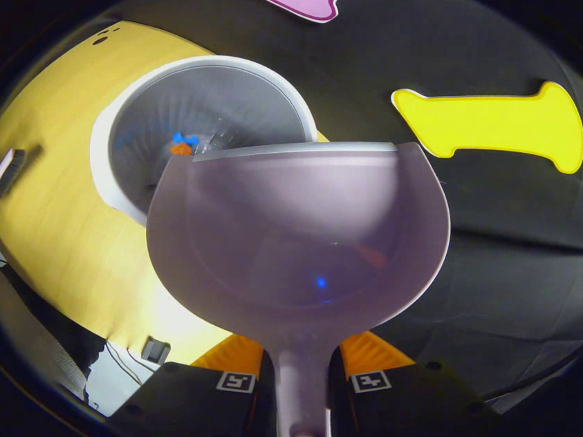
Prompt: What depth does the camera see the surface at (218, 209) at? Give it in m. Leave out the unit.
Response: 0.175

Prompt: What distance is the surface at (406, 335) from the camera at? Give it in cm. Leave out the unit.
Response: 51.6

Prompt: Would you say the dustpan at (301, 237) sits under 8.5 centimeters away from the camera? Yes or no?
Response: no

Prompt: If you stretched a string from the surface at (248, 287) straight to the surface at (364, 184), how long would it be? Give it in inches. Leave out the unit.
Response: 5.0

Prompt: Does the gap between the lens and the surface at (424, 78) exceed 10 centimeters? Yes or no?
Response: yes

